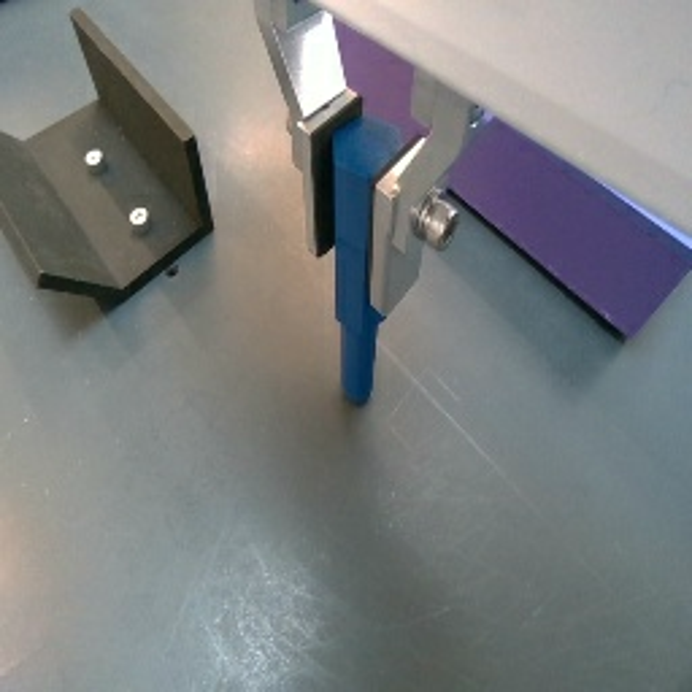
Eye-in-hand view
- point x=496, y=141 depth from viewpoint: 223 mm
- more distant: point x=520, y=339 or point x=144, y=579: Point x=520, y=339
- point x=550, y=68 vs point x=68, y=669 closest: Point x=550, y=68
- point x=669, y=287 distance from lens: 192 mm
